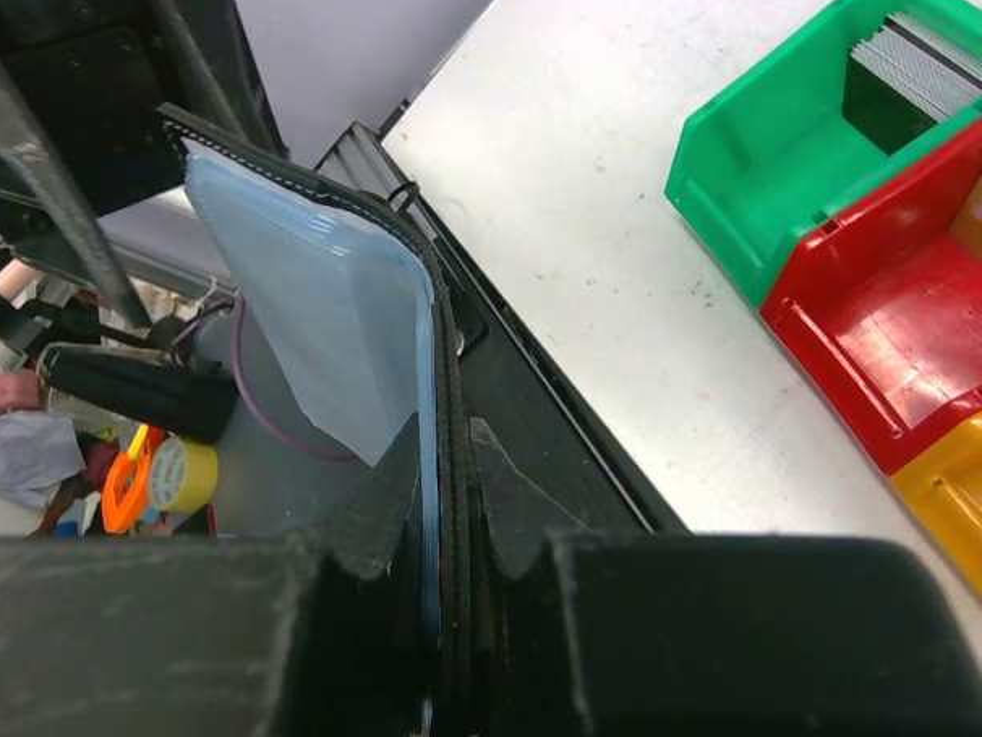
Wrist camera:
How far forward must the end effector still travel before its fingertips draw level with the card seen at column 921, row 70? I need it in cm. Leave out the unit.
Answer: 27.1
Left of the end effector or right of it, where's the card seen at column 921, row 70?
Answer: right
